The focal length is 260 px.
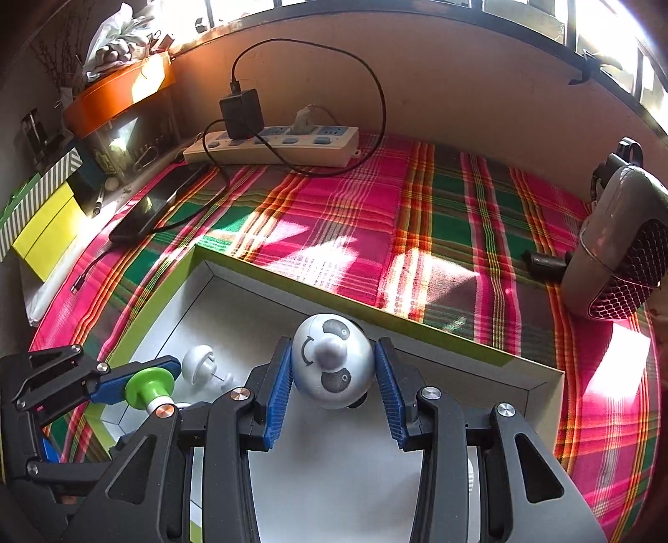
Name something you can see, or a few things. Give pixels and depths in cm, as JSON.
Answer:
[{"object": "grey panda-face ball", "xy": [331, 368], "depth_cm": 10.3}, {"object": "spool", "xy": [150, 388], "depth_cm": 9.9}, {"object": "tray", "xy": [479, 351], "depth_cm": 10.7}]

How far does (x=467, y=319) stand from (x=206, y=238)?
222mm

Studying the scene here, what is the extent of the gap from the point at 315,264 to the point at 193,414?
5.27 inches

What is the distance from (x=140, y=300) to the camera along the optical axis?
0.18m

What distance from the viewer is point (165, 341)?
5.93 inches

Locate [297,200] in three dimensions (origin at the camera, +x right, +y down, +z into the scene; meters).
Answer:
(-0.033, -0.076, 0.236)

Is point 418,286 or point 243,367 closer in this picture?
point 243,367

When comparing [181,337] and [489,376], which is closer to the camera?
[489,376]

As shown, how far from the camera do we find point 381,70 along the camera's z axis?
0.25m

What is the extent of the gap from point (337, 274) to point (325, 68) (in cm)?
31.2

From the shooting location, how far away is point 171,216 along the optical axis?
24.6cm

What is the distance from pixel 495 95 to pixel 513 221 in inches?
7.12

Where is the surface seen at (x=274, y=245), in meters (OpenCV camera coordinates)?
(-0.046, -0.028, 0.200)

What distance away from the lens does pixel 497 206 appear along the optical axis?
22.3cm

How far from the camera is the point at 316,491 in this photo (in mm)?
98

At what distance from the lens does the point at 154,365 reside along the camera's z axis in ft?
0.36

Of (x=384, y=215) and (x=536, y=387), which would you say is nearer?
(x=536, y=387)

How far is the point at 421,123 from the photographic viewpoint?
29.7cm
